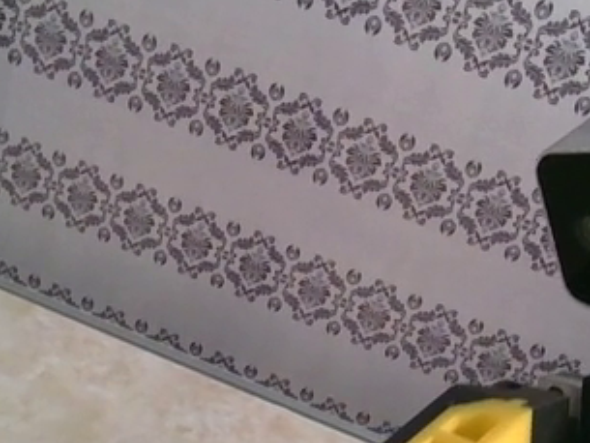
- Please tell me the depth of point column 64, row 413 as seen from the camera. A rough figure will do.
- Maybe 22 inches.
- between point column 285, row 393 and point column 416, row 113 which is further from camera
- Point column 285, row 393 is more distant.
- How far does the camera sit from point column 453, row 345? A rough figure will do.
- Looks like 27 inches.
